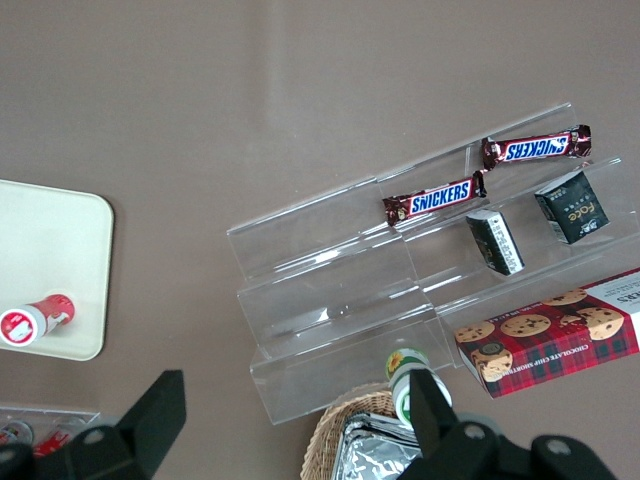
Depth of the point at x=136, y=383 from the viewer, in cm?
It's 61.6cm away.
Tell me the distance from the viewpoint to the point at x=148, y=182. Measure in cm.
Maybe 57.8cm.
Depth to the point at x=371, y=444, please. Measure in cm.
Approximately 53.4cm.
